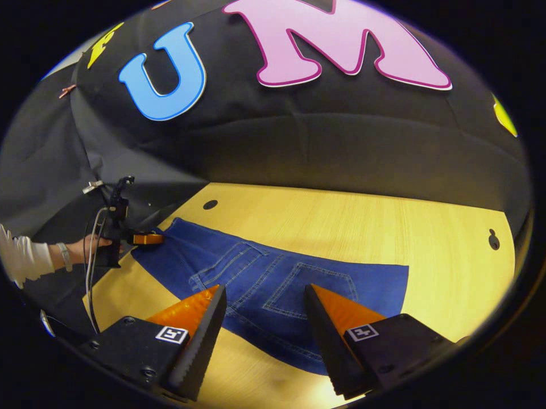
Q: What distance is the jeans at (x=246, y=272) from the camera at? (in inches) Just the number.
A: 11.9
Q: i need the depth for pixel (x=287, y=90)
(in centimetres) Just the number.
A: 27.6
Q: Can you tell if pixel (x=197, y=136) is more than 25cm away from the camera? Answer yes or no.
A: yes
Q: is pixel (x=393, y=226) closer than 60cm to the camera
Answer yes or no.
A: yes
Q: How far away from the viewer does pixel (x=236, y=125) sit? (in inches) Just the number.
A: 15.3
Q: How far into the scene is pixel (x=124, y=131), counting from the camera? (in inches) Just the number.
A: 19.2
